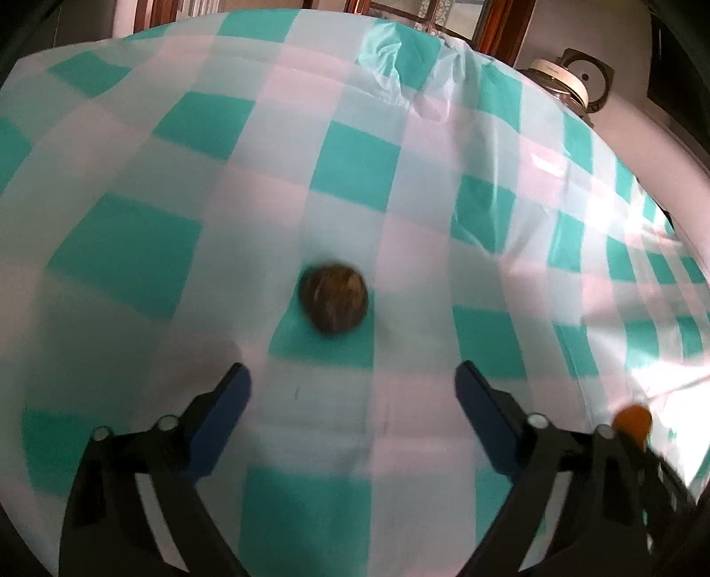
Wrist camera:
(1) In the actual world, the surface at (254, 194) is how far from the surface at (325, 318)?
Solution: ~0.087 m
(2) distance from camera to the surface at (254, 194)?
Solution: ~0.152 m
(3) I want to know how far the surface at (285, 394) is from the surface at (508, 360).
Solution: ~0.144 m
